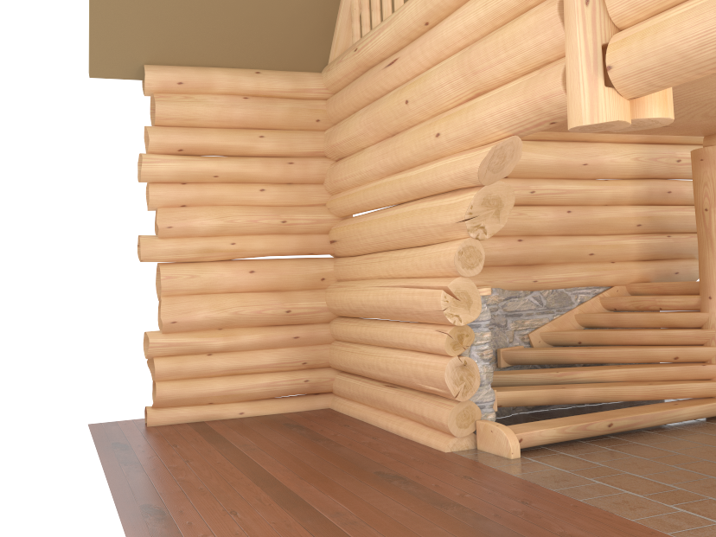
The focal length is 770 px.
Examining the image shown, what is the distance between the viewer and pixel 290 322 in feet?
32.3

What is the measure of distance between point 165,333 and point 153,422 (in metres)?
1.08

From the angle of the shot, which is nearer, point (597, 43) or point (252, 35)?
point (597, 43)

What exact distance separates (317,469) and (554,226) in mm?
4262

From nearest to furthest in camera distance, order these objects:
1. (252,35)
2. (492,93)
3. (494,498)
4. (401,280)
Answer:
(494,498) → (492,93) → (401,280) → (252,35)

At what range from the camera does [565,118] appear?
5694 mm

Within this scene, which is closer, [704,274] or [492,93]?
[492,93]

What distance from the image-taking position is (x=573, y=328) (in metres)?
9.30

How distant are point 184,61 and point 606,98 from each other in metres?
5.88

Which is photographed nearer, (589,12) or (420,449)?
(589,12)

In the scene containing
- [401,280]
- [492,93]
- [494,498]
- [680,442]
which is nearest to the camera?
[494,498]

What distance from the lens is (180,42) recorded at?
30.2 ft

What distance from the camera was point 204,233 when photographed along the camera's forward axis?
9.45m

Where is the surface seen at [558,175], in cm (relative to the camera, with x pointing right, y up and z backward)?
(237, 111, -920)

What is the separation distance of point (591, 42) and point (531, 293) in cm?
442

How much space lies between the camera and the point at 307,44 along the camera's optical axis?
9.78 m

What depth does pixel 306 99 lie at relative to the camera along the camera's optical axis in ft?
32.8

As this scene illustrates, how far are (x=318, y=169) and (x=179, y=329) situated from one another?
2.70 meters

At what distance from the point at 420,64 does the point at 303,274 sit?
337 cm

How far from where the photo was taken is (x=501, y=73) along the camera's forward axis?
6279mm

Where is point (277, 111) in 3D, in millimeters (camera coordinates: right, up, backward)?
(-1031, 2004, -9726)

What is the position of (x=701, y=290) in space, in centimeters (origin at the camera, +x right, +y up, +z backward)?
(377, -25, -858)

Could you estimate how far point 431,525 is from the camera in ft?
16.6
